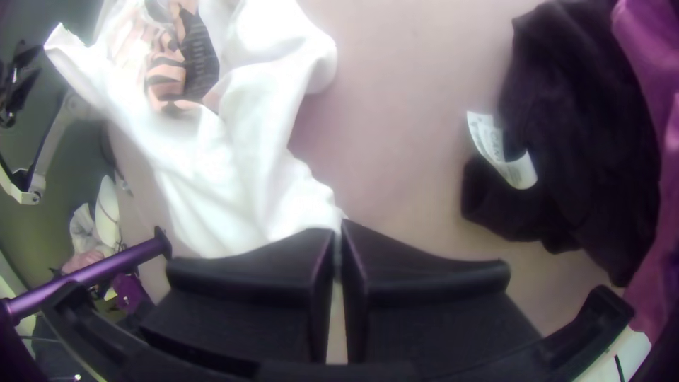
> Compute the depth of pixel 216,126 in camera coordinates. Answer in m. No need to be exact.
0.12 meters
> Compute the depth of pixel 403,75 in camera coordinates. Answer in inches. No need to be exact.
5 inches
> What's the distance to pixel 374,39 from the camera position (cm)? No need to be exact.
13 centimeters
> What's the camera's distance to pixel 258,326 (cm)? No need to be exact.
3 centimeters
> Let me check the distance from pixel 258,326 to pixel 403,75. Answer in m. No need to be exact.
0.13 meters
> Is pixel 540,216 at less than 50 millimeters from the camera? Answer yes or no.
no
